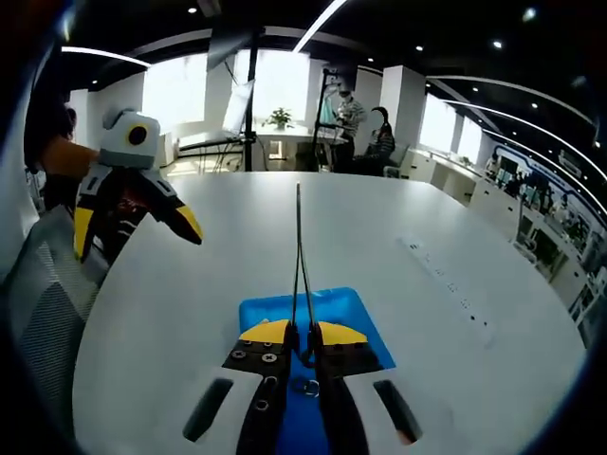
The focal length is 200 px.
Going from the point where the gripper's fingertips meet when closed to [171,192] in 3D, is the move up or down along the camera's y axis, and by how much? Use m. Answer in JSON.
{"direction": "up", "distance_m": 0.107}

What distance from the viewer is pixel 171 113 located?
2.958 metres

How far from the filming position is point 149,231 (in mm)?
328

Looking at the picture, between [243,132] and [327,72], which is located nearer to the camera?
[243,132]

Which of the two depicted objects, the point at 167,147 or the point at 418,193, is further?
the point at 167,147

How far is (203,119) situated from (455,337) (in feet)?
15.071

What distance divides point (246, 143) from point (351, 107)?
6.280 feet

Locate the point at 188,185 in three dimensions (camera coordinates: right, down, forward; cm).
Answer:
(-36.8, -14.8, 54.6)

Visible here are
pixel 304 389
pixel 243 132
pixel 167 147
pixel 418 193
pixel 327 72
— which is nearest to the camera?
pixel 304 389

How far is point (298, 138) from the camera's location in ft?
6.624

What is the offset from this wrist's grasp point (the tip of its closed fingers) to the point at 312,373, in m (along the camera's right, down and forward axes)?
(0.004, 0.079, 0.038)

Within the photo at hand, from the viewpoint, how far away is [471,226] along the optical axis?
52.7 centimetres

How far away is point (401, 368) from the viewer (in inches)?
6.66

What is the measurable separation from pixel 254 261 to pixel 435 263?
13.54 inches

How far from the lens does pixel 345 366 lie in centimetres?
6.4

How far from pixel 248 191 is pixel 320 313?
421 millimetres

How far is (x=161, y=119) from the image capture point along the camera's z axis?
2940 mm

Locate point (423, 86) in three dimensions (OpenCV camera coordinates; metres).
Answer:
(2.500, -3.065, 2.815)

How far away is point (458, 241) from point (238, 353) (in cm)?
56.9

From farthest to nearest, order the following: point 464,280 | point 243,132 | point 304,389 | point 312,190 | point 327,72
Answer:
point 327,72
point 243,132
point 312,190
point 464,280
point 304,389

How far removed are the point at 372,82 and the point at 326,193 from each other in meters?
4.404

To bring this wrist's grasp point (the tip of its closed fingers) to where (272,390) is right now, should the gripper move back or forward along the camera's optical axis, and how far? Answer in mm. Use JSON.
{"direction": "back", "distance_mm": 76}

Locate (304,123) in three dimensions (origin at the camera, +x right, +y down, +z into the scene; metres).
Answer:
(0.005, -2.235, 3.699)

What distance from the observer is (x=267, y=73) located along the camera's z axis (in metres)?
2.989

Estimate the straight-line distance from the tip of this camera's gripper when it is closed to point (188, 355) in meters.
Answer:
0.152

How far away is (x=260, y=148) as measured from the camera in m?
2.531

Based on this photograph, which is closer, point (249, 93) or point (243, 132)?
point (249, 93)
